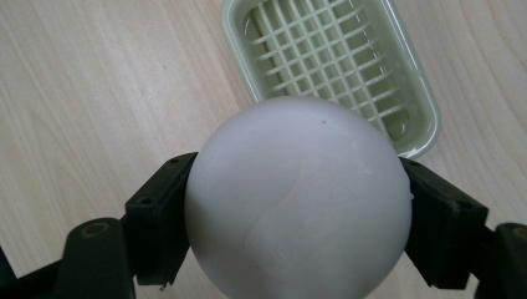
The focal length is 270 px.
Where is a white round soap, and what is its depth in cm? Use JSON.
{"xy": [298, 199], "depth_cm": 6.7}
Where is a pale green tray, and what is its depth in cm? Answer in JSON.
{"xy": [325, 49], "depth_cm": 16.0}
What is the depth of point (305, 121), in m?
0.07
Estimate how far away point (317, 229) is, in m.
0.07
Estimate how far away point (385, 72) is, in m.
0.16
